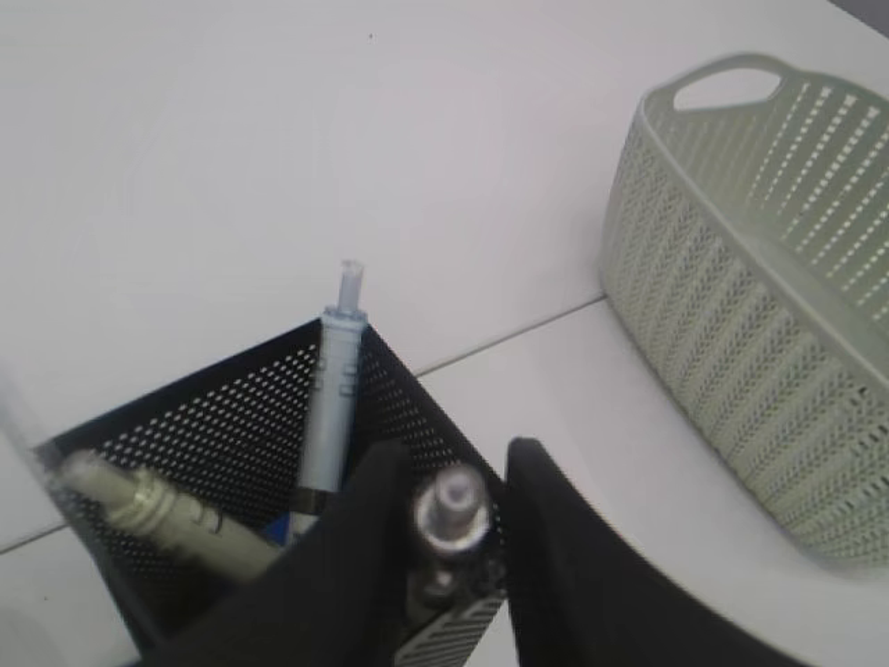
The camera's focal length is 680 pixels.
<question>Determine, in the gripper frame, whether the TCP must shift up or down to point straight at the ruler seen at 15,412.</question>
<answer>down</answer>
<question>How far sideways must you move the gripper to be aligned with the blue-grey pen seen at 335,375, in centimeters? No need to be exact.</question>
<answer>left 3</answer>
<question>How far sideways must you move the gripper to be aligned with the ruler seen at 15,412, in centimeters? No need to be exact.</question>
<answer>left 15</answer>
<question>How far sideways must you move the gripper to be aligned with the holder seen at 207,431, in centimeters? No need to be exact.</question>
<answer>left 6</answer>
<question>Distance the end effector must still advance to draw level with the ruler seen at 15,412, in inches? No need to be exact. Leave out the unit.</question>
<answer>4</answer>
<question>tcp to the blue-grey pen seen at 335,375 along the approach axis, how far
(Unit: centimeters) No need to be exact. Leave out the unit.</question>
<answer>4</answer>
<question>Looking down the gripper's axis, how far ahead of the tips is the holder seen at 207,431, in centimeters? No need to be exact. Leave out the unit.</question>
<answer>4</answer>
